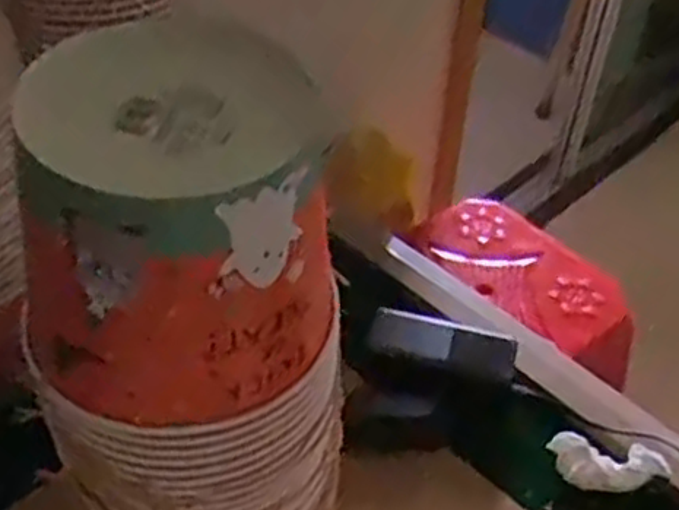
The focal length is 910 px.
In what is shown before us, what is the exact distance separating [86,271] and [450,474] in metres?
0.430

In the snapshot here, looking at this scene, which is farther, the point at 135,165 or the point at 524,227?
the point at 524,227

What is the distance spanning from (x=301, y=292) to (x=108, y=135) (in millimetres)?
111

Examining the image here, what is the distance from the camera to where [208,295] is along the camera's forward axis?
385 millimetres

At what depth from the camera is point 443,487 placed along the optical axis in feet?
2.370

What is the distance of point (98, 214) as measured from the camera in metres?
0.357

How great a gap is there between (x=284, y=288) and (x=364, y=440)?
360mm

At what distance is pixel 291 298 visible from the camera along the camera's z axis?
16.40 inches

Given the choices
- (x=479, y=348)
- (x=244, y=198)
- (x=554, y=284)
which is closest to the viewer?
(x=244, y=198)

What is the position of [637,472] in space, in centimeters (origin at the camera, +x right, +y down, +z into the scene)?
(23.6, 17.2, 71.2)

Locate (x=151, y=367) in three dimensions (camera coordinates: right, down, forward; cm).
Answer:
(-8.5, 5.1, 41.1)

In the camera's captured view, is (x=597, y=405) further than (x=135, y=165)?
Yes

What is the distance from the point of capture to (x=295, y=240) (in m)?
0.400

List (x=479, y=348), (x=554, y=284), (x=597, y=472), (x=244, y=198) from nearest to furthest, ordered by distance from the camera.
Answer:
(x=244, y=198) → (x=597, y=472) → (x=479, y=348) → (x=554, y=284)

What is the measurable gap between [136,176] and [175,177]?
0.60 inches

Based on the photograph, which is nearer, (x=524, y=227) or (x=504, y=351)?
(x=504, y=351)

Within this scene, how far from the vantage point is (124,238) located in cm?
36.2

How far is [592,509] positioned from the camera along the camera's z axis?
0.698m

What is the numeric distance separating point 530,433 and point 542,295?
0.404 metres

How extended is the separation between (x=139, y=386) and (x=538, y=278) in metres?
0.786

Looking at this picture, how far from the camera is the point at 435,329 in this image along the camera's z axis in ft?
2.550

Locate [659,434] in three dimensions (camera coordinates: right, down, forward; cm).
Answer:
(26.5, 14.9, 74.7)

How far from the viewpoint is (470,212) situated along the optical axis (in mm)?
1203
